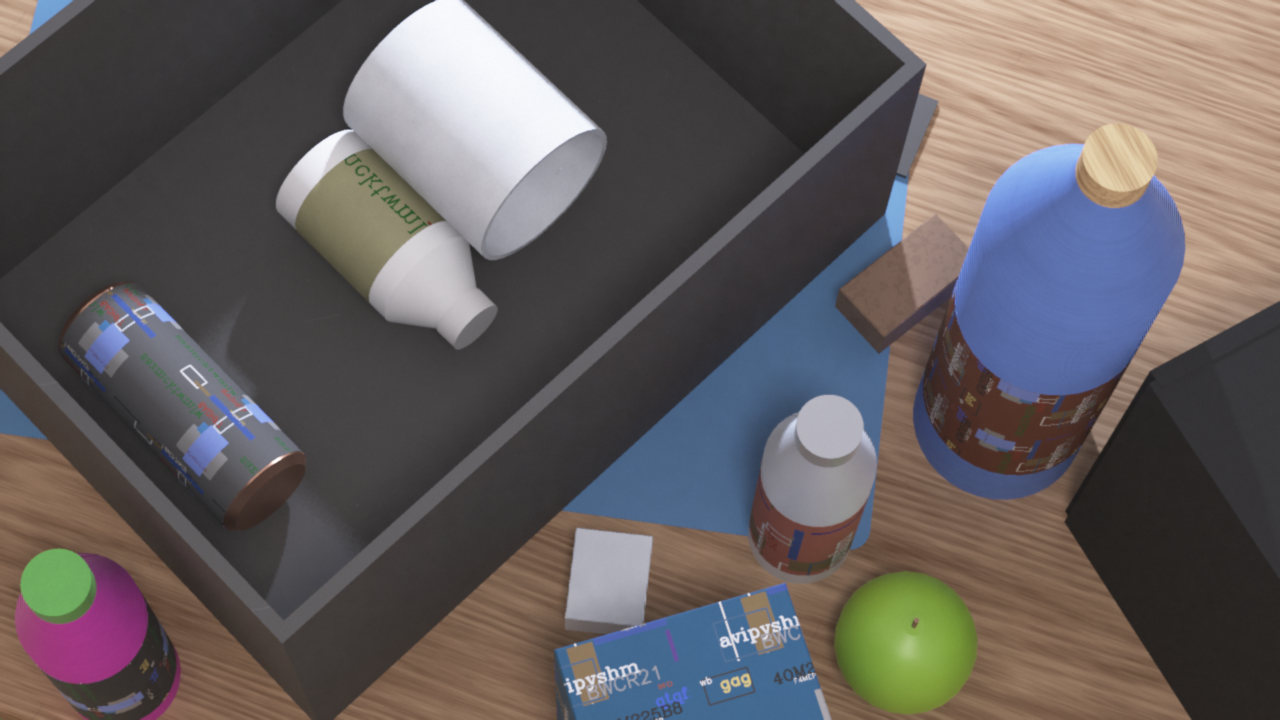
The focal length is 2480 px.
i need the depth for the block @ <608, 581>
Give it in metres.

1.22 m.

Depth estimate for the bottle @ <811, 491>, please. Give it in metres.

1.13 m.

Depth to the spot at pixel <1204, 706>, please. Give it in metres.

1.20 m.

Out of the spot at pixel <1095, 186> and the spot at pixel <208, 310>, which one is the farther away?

The spot at pixel <208, 310>.

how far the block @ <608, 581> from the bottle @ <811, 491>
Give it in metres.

0.14 m.

